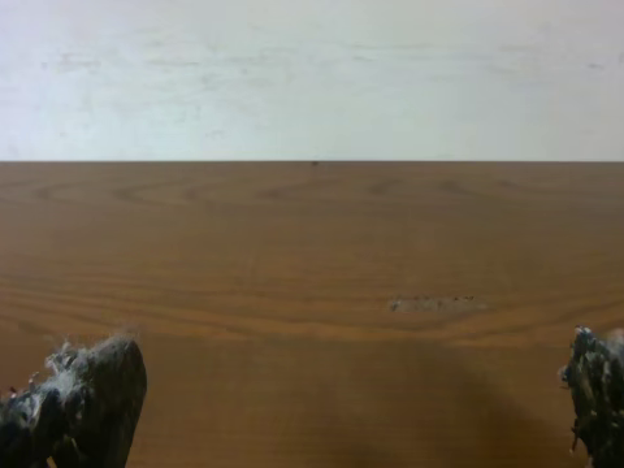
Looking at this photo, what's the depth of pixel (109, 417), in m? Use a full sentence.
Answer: In camera coordinates, pixel (109, 417) has a depth of 0.087 meters.
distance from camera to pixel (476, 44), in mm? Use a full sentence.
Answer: The distance between the lens and pixel (476, 44) is 518 millimeters.
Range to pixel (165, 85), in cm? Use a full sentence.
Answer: Pixel (165, 85) lies at roughly 60.4 centimeters from the camera.
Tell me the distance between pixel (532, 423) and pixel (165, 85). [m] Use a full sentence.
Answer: A straight line from pixel (532, 423) to pixel (165, 85) would be 0.588 meters long.
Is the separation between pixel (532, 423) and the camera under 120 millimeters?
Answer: no
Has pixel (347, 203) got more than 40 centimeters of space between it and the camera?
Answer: yes
